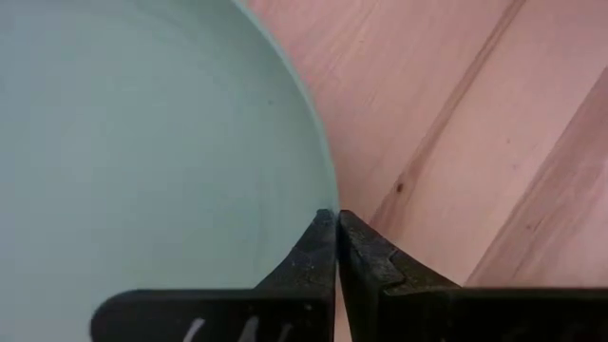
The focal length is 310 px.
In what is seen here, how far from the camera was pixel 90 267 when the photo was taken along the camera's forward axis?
0.416 ft

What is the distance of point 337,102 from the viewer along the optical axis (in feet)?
0.416

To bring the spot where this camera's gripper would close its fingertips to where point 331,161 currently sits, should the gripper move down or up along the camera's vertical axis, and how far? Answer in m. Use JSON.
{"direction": "up", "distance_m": 0.024}

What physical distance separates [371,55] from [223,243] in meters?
0.099

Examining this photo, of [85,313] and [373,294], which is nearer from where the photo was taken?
[373,294]

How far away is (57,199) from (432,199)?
0.508 ft

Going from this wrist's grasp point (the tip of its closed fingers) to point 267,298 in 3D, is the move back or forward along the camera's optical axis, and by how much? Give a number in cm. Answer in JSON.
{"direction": "back", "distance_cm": 7.5}

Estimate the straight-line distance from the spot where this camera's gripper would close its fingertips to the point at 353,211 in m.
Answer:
0.021

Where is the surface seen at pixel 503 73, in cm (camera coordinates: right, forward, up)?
(8.3, 12.8, 4.2)

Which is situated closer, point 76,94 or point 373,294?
point 373,294

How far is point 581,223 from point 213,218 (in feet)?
0.517

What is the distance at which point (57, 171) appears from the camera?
0.123 m

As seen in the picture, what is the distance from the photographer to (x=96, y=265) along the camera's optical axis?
127 millimetres

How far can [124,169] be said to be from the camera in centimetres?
12.3

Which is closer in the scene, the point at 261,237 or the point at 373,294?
the point at 373,294

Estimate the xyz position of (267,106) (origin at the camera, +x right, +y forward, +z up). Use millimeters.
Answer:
(-15, 121, 27)

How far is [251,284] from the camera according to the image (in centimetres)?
12.8

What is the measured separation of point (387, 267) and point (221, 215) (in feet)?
0.262

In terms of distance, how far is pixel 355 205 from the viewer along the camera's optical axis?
128 mm

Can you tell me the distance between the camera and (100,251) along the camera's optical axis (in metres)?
0.126

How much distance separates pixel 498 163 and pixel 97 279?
0.175 meters

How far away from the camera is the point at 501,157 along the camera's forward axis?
0.423 ft

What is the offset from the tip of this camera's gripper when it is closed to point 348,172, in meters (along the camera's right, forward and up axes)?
(0.007, 0.018, 0.020)

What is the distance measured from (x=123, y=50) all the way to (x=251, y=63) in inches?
1.98

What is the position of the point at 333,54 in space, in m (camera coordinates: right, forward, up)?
(0.011, 0.126, 0.049)
